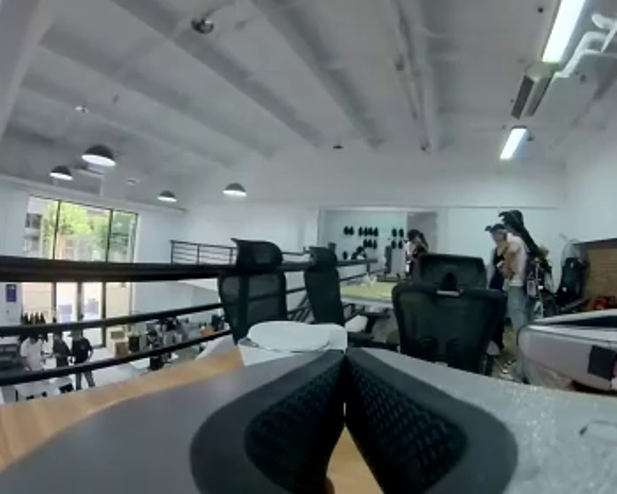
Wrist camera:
Q: Point [156, 89] and point [409, 97]: which of them is farther from the lens?
A: point [156, 89]
Q: In this image, which is closer: point [242, 157] or point [104, 133]?
A: point [104, 133]
Q: Measure point [254, 200] to point [156, 89], straight line.
A: about 3.43 m
Q: Please tell me the depth of point [254, 200] as seen from the camera.
A: about 6.66 m
Q: Is point [328, 230] less than 8 m out from the lens? (yes/no)
A: yes
